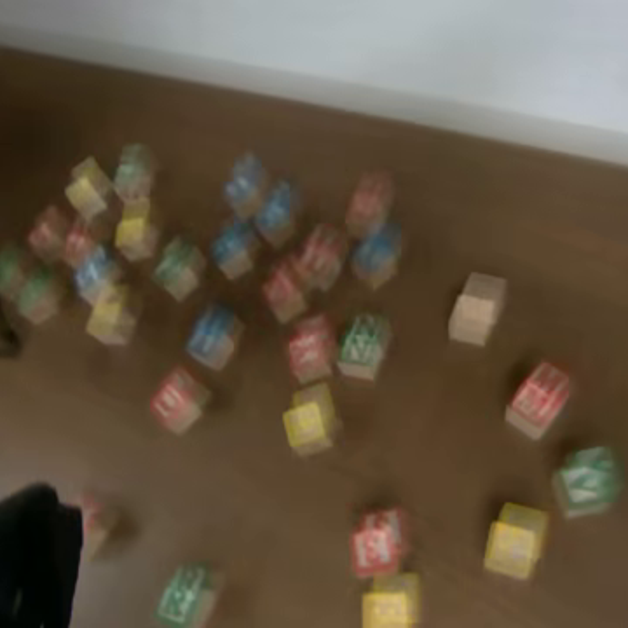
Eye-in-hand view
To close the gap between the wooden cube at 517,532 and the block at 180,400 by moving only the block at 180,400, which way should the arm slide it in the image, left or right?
right
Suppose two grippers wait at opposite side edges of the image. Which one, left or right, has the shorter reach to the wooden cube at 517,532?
right
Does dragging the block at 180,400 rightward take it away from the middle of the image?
no
